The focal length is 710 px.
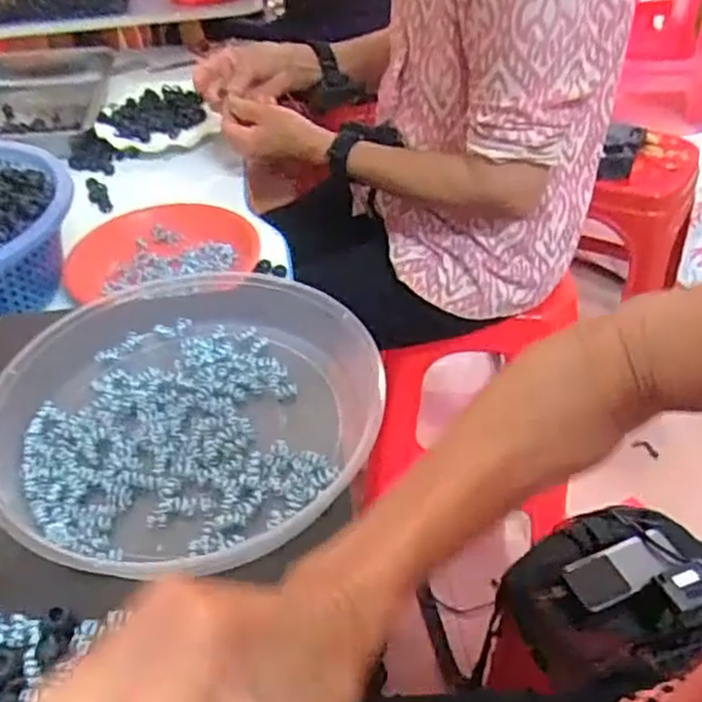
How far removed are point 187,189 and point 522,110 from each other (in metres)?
0.451

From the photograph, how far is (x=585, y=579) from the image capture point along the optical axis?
0.763 m

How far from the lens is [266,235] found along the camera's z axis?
0.771m

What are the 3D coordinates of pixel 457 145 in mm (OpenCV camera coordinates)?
(119, -231, 805)

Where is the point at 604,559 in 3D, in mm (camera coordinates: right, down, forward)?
(274, 226, 774)

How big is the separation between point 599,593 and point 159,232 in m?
0.617

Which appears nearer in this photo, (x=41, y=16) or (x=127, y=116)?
(x=127, y=116)

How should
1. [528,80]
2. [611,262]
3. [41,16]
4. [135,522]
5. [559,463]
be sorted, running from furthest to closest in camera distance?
[611,262] → [41,16] → [528,80] → [135,522] → [559,463]

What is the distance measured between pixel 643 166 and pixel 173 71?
0.837 meters

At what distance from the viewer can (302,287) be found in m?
0.495

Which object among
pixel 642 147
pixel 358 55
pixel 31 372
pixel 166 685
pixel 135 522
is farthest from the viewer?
pixel 642 147

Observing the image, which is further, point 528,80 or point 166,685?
point 528,80

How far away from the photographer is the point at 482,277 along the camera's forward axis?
0.850 metres

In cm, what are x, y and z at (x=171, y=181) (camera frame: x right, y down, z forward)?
(-23.5, -22.2, 93.3)

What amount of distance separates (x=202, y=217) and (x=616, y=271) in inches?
46.86

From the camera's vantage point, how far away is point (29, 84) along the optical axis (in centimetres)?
117.3

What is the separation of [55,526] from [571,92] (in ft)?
1.930

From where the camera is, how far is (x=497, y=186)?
0.749 meters

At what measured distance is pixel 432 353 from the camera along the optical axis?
101.8 centimetres

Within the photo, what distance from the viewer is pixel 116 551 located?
377 mm

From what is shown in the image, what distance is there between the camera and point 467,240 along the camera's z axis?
846mm

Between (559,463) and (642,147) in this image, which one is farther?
(642,147)

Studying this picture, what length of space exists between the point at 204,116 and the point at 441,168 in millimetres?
430
